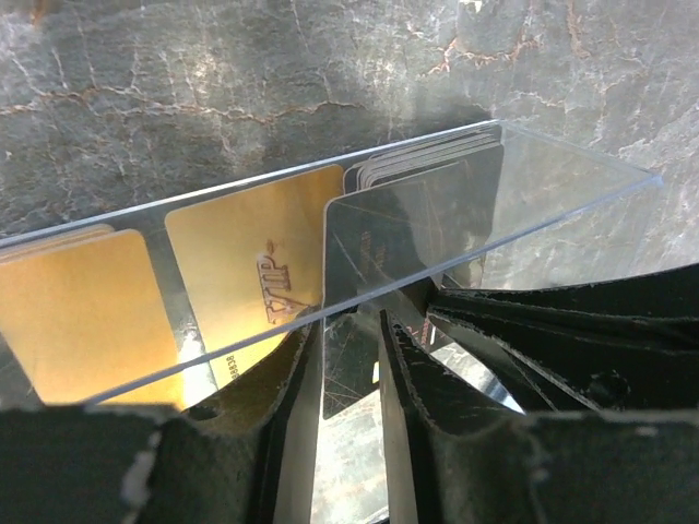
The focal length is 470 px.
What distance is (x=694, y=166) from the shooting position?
0.279m

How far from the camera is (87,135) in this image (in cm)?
11.0

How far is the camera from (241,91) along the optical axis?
0.403 feet

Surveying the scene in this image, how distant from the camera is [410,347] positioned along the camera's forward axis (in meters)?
0.109

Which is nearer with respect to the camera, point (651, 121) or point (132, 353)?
point (132, 353)

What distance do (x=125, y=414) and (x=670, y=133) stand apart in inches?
11.56

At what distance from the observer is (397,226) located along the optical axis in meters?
0.134

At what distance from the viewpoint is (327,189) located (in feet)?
0.472

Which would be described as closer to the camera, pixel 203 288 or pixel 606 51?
pixel 203 288

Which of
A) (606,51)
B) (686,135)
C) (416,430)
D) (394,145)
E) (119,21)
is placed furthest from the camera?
(686,135)

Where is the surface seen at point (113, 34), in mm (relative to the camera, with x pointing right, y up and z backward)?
(-51, 49, -103)

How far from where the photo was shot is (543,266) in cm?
24.6

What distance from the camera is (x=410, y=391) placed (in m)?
0.084

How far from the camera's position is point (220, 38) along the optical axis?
0.375 ft

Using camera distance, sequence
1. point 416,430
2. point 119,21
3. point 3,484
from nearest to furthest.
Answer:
point 3,484
point 416,430
point 119,21

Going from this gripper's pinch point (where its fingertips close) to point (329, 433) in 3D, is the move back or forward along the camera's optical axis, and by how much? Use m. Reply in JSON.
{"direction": "forward", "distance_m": 0.072}

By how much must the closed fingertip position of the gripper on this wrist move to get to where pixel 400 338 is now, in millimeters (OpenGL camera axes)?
(12, 0, 34)

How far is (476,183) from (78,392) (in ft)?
0.429

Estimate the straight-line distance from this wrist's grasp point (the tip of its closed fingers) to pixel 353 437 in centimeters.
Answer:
10.8

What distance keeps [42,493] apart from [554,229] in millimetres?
239

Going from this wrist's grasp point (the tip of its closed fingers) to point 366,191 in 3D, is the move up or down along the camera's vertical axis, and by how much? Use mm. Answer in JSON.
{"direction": "up", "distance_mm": 40}

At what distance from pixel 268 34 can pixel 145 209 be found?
0.180 ft

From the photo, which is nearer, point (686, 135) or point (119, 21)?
point (119, 21)

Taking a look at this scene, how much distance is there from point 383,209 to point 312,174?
0.079ft

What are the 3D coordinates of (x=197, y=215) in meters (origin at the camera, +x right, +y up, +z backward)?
(-0.042, 0.013, -0.130)

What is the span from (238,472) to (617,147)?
0.792ft

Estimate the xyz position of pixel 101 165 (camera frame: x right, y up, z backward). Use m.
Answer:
(-0.060, 0.023, -0.115)
